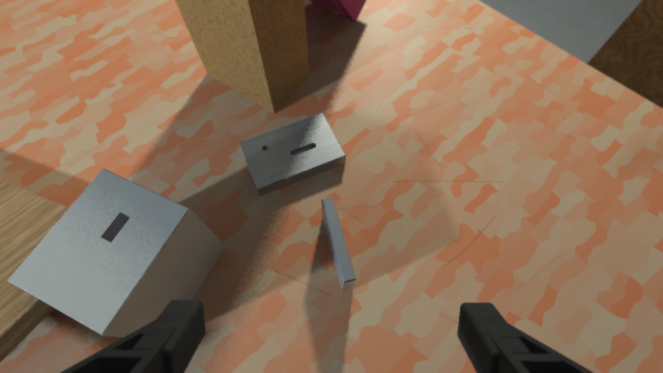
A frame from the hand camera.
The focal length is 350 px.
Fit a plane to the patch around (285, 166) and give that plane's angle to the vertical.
90 deg
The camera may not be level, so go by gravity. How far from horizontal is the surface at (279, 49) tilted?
90 deg
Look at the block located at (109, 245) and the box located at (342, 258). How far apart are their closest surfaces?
6.6 cm
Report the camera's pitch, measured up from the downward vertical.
26 deg
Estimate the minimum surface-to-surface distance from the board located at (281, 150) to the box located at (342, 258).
3.2 cm
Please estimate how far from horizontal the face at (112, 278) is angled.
0 deg
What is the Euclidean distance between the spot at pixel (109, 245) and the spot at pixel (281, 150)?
12.0 cm
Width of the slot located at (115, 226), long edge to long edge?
0.6 cm
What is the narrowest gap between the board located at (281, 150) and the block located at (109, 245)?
4.0 cm
